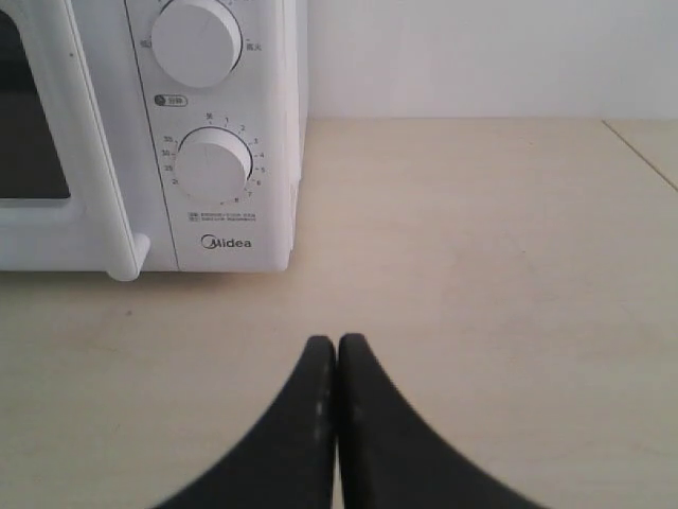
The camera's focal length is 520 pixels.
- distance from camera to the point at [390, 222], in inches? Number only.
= 18.4
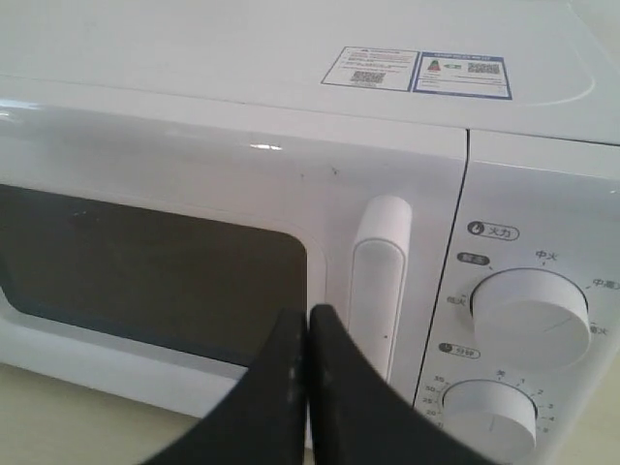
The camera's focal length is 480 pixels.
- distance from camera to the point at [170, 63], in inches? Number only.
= 10.5
